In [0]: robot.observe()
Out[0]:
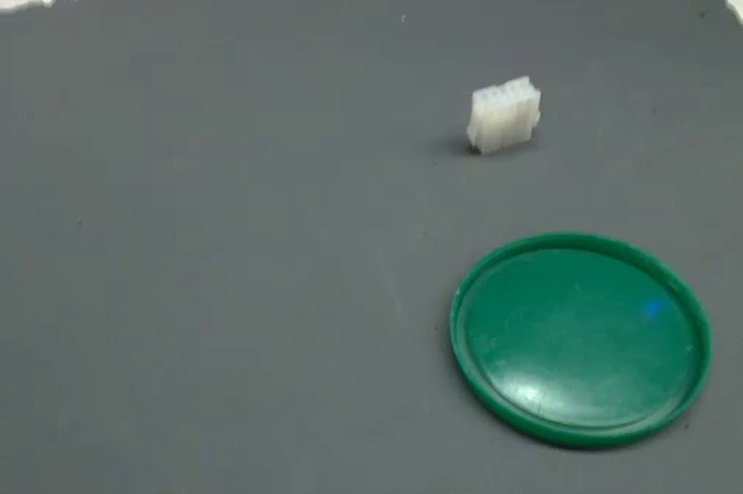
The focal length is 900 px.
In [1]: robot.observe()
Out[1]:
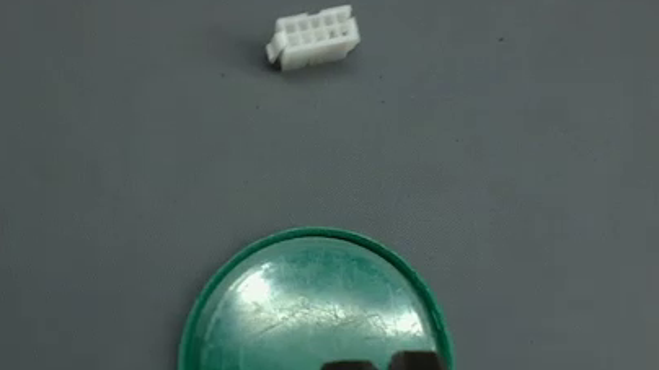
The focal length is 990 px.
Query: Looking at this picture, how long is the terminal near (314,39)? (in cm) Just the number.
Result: 3.0
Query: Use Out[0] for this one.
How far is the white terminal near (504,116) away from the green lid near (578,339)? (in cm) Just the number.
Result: 10.3
